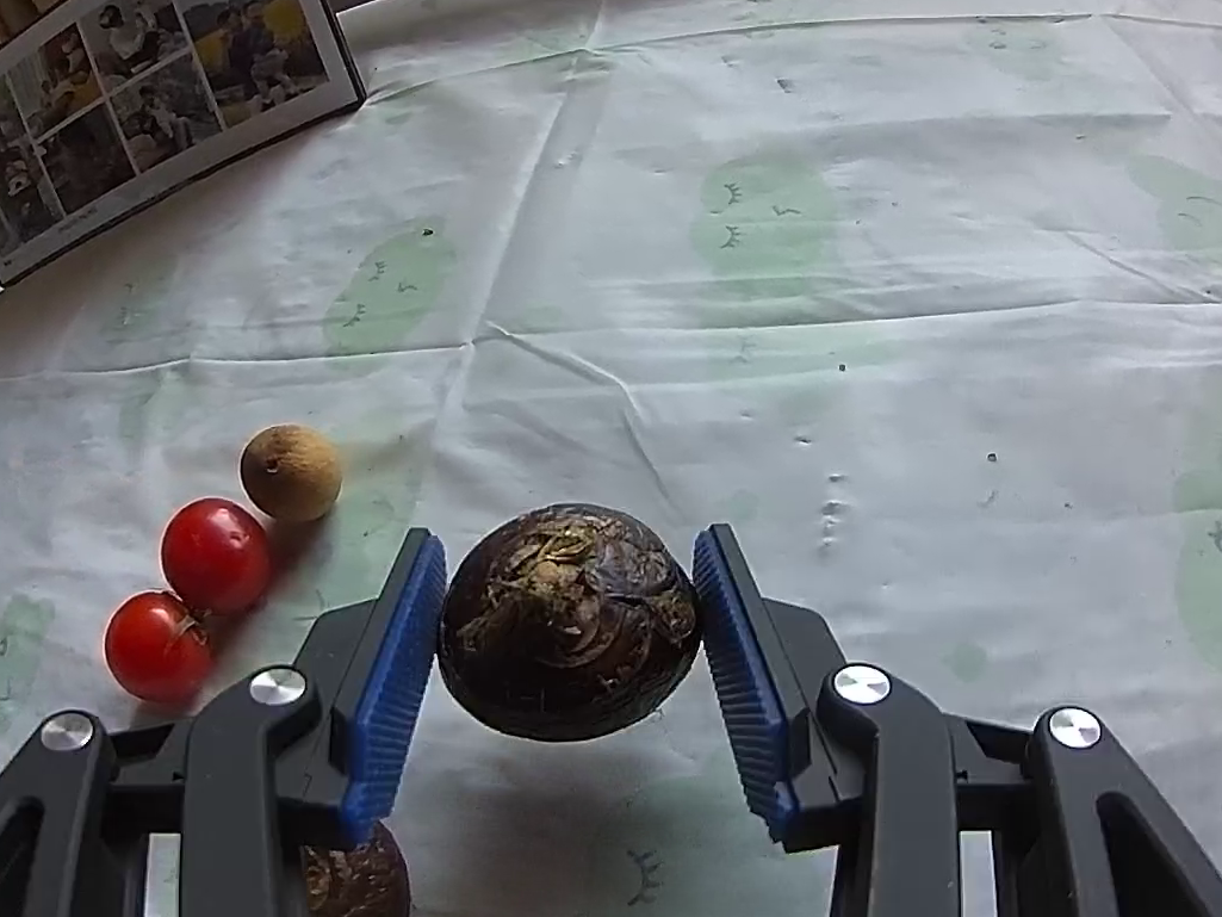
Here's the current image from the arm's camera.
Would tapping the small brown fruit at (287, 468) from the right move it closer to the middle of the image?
no

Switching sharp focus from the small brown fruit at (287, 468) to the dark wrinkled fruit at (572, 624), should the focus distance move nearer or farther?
nearer

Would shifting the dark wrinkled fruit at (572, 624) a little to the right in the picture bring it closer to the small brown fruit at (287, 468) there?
no

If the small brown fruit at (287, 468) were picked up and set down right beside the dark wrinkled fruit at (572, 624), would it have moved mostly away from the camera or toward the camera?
toward the camera

